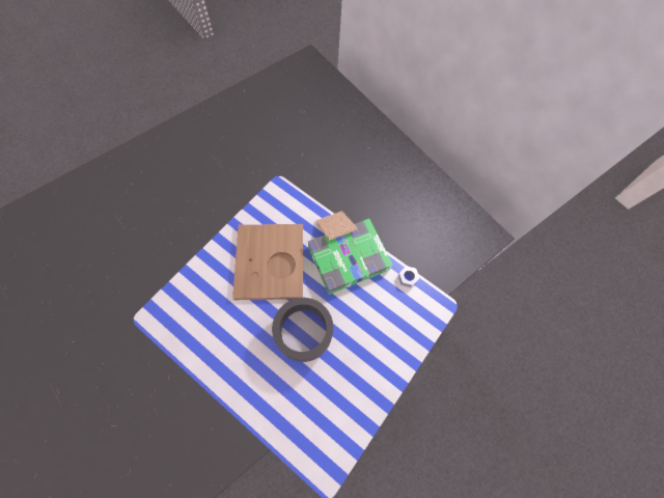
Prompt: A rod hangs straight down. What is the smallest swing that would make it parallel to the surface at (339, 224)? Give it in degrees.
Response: 55

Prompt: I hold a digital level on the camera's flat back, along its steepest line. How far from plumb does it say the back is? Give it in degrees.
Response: 68

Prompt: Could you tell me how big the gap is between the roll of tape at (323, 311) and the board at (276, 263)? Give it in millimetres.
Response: 9

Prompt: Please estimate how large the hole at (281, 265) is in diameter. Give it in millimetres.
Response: 52

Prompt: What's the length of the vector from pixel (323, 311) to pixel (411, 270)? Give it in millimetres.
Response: 185

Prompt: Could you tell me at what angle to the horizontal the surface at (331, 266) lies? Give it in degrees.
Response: 0

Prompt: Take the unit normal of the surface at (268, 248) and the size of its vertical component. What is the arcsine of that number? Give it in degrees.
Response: 90

